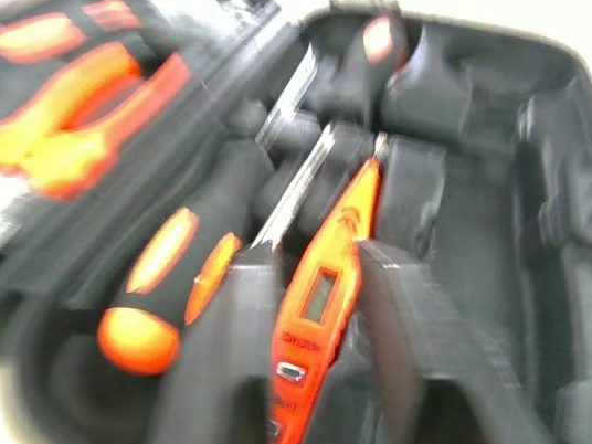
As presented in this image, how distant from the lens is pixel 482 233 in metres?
0.15

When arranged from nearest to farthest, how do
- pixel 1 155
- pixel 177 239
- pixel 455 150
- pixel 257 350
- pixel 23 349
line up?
pixel 257 350
pixel 23 349
pixel 177 239
pixel 1 155
pixel 455 150

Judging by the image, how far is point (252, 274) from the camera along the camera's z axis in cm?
7.8

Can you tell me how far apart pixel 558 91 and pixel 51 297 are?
0.690ft

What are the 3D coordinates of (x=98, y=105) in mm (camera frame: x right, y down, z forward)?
(-81, -48, 178)

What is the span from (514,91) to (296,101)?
100 millimetres

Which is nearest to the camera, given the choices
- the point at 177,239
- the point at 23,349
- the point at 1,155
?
the point at 23,349

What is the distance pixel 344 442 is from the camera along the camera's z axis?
0.10 metres

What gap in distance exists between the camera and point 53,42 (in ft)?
0.66

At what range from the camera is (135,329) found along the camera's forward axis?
0.352ft

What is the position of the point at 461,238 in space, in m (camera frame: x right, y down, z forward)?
(0.056, 0.006, 0.151)

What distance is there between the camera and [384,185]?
14.5 cm

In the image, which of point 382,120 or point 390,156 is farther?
point 382,120

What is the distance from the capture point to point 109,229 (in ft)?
0.41

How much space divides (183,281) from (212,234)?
18 mm

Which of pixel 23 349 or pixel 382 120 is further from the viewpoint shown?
pixel 382 120

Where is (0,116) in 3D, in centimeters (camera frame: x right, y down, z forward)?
(-11.3, -4.1, 16.4)

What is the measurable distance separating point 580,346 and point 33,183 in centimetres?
16.4

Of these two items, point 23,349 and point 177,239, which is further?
point 177,239

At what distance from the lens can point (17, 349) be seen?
9.7cm

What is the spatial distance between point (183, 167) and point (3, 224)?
5.7cm

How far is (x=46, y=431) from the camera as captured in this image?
0.09 metres

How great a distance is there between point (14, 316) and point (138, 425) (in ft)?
0.15
